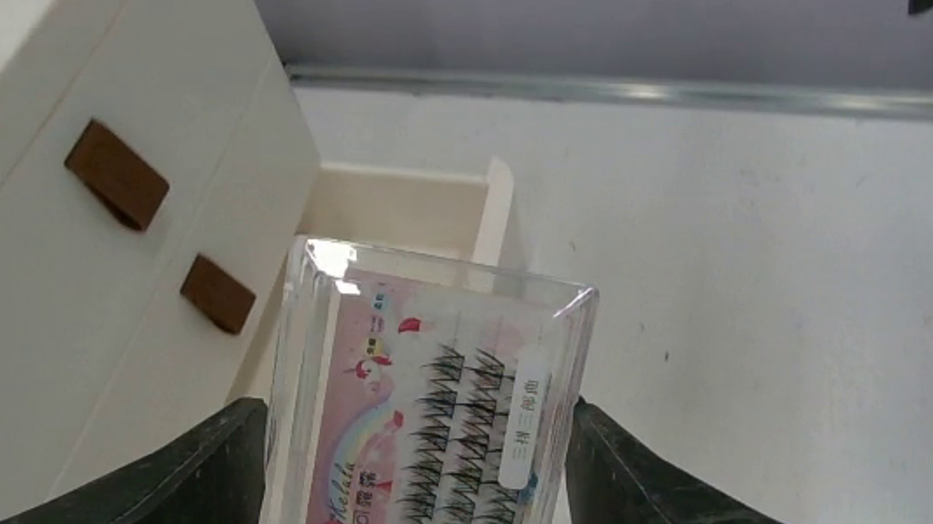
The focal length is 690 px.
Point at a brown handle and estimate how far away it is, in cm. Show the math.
Position in the image: (117, 177)
Endpoints: (77, 141), (155, 212)
Span in pixels = sqrt((155 - 77)**2 + (212 - 141)**2) = 105 px
Physical span ~ 3.4 cm
Depth = focal length * physical span / span in pixels = 690 * 3.4 / 105 = 22.3 cm
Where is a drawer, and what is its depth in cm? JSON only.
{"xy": [9, 351], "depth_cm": 20.8}
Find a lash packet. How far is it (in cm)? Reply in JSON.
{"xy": [428, 371], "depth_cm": 14.4}
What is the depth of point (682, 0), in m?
0.470
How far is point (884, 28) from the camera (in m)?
0.449
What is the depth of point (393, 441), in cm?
14.4
